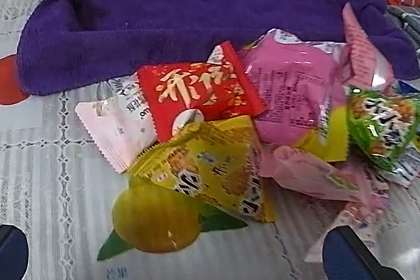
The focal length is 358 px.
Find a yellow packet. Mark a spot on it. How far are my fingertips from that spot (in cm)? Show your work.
Where the fingertips would meet: pixel (176, 220), depth: about 13.1 cm
Yellow packet: pixel (212, 177), depth: about 18.4 cm
Ahead = object depth - fingertip depth = 18.4 - 13.1 = 5.3 cm
Right of the fingertips: about 1.9 cm
Down from the fingertips: about -0.9 cm
Total distance = sqrt(ahead^2 + right^2 + down^2) = sqrt(5.3^2 + 1.9^2 + (-0.9)^2) = 5.7 cm
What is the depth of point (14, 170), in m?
0.206
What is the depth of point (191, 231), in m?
0.197
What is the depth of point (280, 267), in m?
0.188
